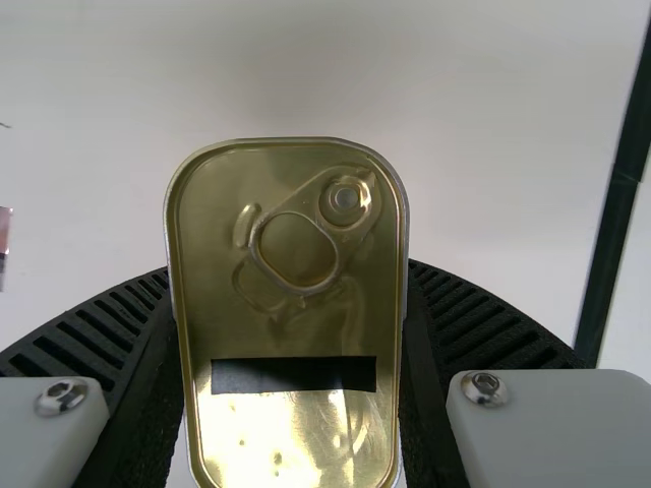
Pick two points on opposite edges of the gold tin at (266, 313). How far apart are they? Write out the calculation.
Physical size ≈ 5.1 cm
Opposite edges: (175, 313), (403, 313)
Size in the image = 403 - 175 = 228 px
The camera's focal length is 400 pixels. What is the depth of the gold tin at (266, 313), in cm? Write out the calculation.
Distance = focal length · physical size / size in the image = 400 · 5.1 / 228 = 8.9 cm
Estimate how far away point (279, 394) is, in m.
0.094
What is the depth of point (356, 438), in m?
0.095
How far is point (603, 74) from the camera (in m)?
0.237
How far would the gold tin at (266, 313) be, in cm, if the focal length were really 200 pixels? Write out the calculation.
Distance = focal length · physical size / size in the image = 200 · 5.1 / 228 = 4.5 cm
